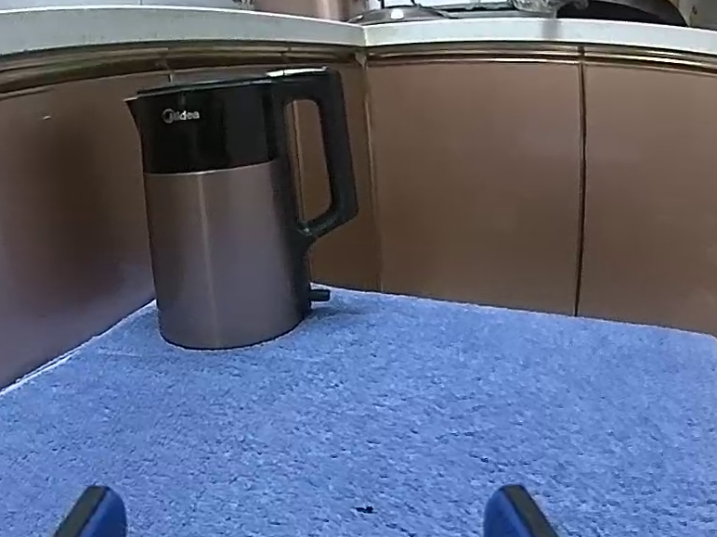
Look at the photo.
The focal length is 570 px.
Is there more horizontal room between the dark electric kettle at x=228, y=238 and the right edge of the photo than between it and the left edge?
Yes.
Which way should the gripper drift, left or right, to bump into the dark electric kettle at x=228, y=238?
Left.
